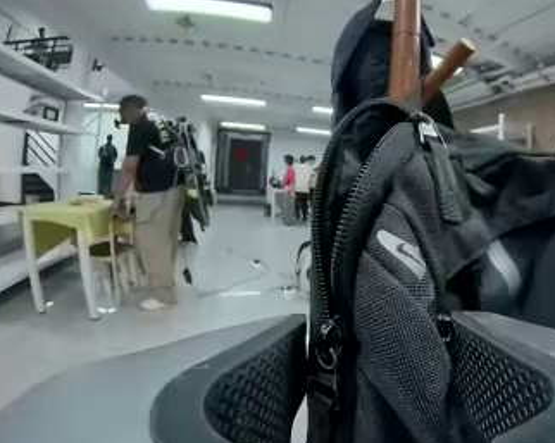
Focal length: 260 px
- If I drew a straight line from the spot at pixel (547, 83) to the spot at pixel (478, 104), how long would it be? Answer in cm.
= 139.4
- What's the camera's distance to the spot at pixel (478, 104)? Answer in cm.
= 309.8
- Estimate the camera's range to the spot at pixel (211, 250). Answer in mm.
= 3662
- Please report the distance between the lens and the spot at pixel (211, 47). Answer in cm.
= 368.1
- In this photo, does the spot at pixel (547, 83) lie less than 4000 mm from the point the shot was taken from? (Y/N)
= Y.
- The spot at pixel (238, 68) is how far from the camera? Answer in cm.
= 438.9
